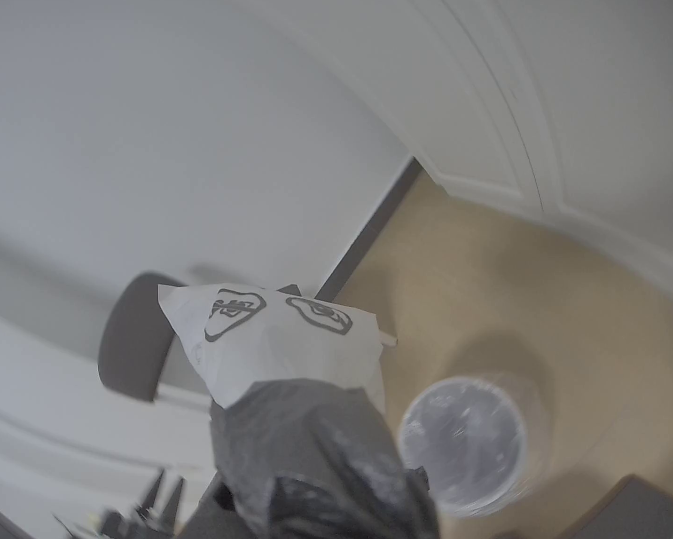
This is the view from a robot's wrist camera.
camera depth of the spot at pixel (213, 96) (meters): 0.61
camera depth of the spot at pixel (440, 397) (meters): 0.42
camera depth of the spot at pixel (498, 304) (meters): 0.61
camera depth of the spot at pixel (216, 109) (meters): 0.63
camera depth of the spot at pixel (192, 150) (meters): 0.65
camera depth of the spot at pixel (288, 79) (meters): 0.69
